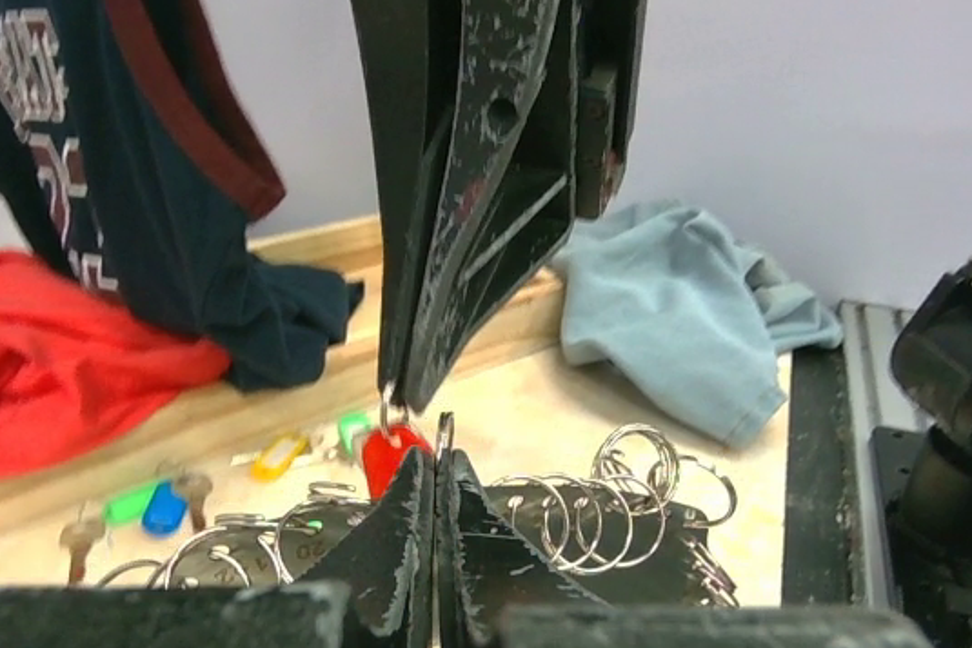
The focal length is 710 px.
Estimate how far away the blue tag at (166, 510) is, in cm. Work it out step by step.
Actual span ~ 2.7 cm
Edge pixels: (154, 534), (174, 495)
Span in pixels = sqrt((174 - 154)**2 + (534 - 495)**2) = 44 px
Distance from the camera = focal length * actual span / span in pixels = 710 * 2.7 / 44 = 43.6 cm
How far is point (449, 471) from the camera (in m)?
0.13
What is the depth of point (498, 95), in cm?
15.9
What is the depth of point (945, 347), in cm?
33.6
